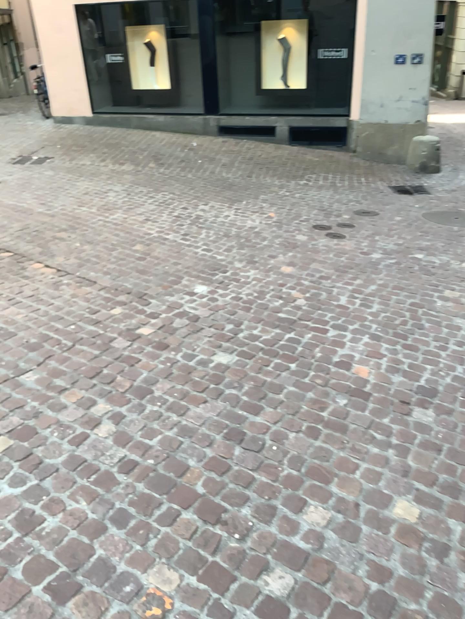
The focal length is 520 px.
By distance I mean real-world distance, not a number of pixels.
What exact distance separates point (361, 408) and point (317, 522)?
76cm

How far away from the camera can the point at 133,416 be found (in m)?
2.38

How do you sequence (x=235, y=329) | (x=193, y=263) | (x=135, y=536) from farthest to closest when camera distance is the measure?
(x=193, y=263)
(x=235, y=329)
(x=135, y=536)

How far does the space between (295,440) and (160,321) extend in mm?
1345

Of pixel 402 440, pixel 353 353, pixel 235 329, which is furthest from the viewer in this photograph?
pixel 235 329

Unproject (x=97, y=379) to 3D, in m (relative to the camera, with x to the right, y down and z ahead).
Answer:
(-0.69, 0.39, 2.64)

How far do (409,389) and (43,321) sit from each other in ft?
7.14

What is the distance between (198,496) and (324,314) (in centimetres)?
179

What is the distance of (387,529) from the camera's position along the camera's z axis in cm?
183

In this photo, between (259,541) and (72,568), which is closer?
(72,568)

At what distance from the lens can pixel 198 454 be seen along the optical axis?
7.07 feet

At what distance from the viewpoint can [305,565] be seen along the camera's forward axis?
1691mm

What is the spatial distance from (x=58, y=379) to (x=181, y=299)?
3.90 ft

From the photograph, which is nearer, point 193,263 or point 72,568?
point 72,568

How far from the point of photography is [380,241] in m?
4.84

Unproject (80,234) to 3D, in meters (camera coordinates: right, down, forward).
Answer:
(-1.39, -0.63, 4.77)

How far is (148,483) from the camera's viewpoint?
1.99 metres

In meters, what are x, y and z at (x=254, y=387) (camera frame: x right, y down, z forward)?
(0.12, 0.43, 2.64)

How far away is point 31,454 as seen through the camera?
211cm

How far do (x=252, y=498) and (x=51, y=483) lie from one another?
764 mm

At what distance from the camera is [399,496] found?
1.98 m

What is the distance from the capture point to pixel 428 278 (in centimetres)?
403
